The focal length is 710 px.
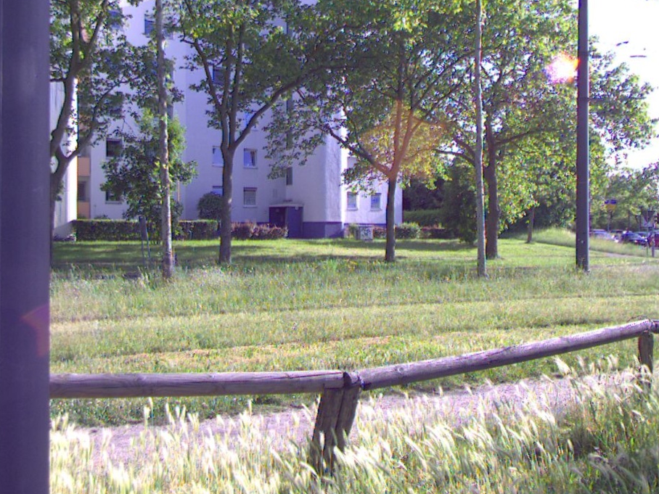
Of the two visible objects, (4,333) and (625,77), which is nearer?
(4,333)

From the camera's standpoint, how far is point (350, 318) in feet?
32.3

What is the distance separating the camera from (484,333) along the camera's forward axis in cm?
900

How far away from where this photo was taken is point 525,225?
2225 inches

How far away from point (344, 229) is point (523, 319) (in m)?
43.4

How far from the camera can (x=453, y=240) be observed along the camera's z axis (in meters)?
48.5

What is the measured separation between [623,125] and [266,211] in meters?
27.8

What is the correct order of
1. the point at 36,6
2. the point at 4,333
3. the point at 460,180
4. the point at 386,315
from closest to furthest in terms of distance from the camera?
the point at 36,6 < the point at 4,333 < the point at 386,315 < the point at 460,180

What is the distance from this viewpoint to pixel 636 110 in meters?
33.3

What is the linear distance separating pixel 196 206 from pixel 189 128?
17.4 feet

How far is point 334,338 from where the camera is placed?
27.5 feet

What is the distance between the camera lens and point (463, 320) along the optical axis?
10.2 metres

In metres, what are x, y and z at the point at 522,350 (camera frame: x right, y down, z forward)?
(2.06, 1.06, 7.96)

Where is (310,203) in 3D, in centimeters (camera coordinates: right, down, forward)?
(-141, -304, 5168)

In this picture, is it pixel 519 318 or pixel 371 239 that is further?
pixel 371 239

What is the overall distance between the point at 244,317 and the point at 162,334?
4.22 feet

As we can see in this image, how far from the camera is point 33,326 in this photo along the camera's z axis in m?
8.20

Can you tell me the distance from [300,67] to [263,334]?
22.6m

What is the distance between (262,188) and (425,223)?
44.5 feet

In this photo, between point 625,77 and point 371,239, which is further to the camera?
point 371,239

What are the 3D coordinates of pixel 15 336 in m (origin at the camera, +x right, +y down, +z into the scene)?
(-3.49, 0.97, 7.73)

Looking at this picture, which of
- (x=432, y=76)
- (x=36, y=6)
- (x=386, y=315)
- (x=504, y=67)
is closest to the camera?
(x=36, y=6)

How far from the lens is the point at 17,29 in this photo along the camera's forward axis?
71.4 inches
